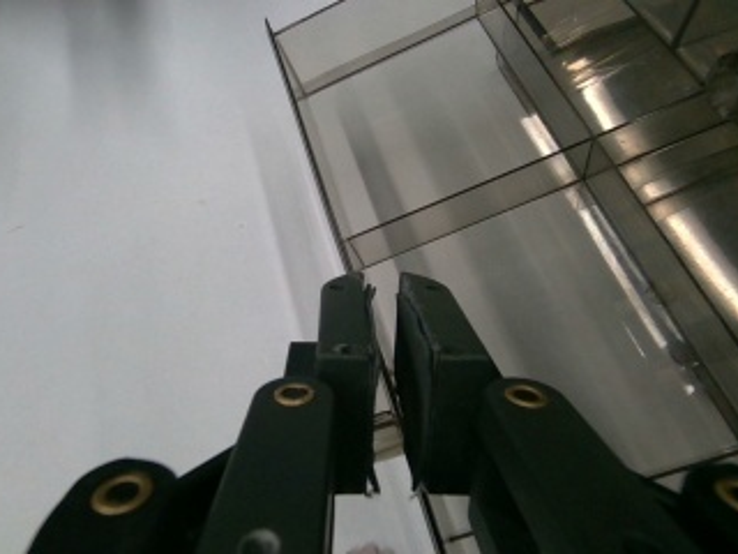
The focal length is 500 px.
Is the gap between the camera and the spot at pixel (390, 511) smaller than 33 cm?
Yes.
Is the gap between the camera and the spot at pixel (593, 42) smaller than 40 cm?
Yes.
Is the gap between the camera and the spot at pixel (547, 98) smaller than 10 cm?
No.
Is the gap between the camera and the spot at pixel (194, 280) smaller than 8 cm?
No.
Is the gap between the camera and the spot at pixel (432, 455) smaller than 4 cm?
No.
